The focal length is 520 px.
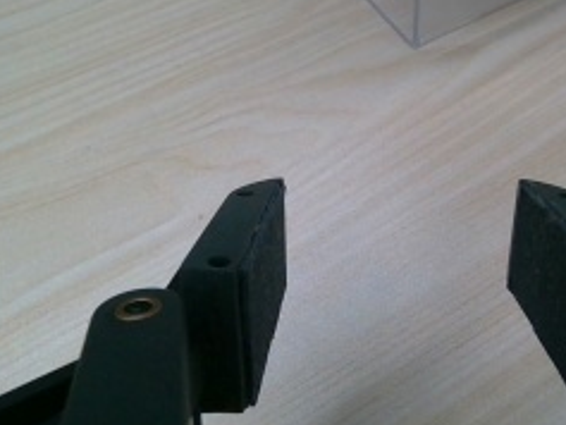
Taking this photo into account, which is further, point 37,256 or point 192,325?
point 37,256

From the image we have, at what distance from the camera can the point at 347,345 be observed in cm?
14.2

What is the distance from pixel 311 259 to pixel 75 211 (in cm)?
8.1

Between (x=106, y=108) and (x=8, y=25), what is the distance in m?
0.074

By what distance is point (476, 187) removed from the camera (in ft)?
0.527

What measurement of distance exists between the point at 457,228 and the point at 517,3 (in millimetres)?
111

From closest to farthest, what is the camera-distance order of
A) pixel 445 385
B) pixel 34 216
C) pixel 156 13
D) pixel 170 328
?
pixel 170 328 → pixel 445 385 → pixel 34 216 → pixel 156 13

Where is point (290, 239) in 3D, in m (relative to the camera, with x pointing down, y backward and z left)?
(0.009, -0.162, -0.003)

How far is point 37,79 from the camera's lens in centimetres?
22.0

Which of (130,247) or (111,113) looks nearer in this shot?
(130,247)

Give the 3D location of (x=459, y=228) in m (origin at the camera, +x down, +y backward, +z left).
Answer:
(0.005, -0.154, -0.055)

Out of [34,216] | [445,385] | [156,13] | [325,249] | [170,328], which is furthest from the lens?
[156,13]

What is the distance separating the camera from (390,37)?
20.3 cm

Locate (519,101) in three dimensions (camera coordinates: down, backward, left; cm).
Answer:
(-4.0, -17.6, -8.5)

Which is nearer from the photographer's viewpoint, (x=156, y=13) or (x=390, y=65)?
(x=390, y=65)

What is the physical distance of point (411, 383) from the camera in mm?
133

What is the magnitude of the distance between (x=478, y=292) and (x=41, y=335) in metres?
0.127

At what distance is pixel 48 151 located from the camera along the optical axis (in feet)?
0.650

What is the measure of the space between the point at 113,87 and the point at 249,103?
5.5 centimetres

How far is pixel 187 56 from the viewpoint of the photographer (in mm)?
213

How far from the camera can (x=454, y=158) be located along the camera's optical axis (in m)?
0.168

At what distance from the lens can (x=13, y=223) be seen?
184 millimetres

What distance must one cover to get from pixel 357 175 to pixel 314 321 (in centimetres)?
5.2
